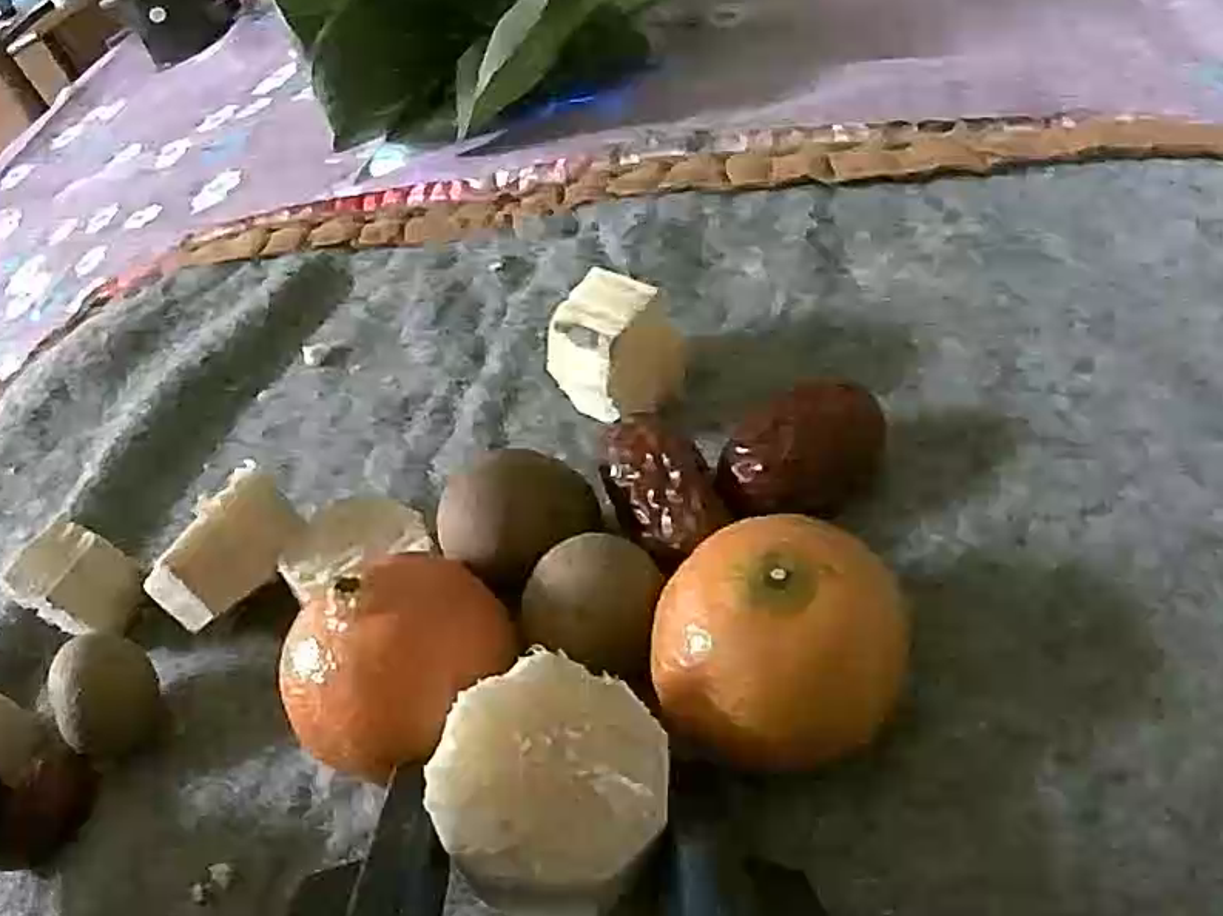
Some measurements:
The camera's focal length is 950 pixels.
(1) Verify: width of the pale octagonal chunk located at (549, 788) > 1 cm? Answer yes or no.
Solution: yes
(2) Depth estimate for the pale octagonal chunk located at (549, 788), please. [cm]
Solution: ~10.2 cm
